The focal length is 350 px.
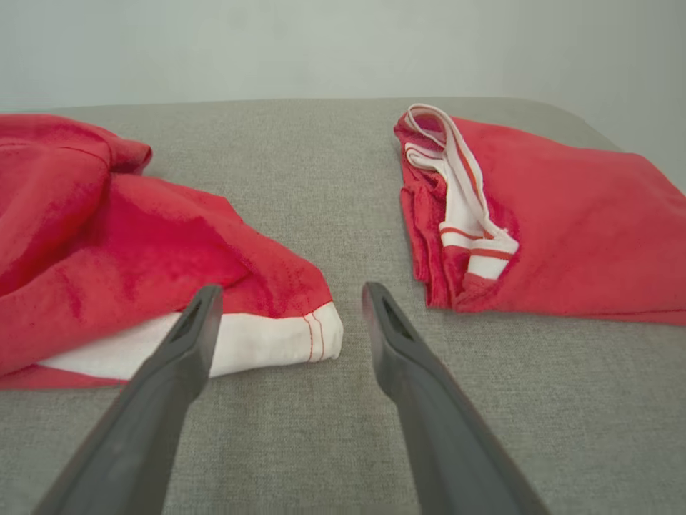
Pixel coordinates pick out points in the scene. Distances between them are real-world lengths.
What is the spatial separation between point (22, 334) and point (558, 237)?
264 mm

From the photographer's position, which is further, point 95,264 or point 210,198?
point 210,198

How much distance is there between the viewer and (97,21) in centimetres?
47.1

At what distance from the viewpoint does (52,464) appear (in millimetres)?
126

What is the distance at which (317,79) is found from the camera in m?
0.561

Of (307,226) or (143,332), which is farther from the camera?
(307,226)

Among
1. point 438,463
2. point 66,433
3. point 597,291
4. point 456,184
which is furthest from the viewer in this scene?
point 456,184

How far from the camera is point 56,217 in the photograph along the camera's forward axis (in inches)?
5.93

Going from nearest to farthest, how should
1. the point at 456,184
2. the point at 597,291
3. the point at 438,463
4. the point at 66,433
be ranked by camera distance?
1. the point at 438,463
2. the point at 66,433
3. the point at 597,291
4. the point at 456,184

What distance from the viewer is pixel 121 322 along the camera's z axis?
0.480 ft

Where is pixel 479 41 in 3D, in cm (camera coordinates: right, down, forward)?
(19.9, -31.7, 55.5)

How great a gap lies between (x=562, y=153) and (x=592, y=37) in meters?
0.445

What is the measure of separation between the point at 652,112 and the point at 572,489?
2.490ft

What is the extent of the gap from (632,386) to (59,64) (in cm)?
74.9

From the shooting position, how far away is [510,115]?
41.3cm

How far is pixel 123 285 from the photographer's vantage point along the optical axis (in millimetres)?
156

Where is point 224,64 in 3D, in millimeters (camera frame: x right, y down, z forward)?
(-180, -293, 531)

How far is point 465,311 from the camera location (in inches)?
6.84

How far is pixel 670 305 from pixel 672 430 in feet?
0.228

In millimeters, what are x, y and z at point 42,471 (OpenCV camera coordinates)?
(-127, 91, 124)

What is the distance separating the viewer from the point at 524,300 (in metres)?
0.182

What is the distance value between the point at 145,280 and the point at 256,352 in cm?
6.7
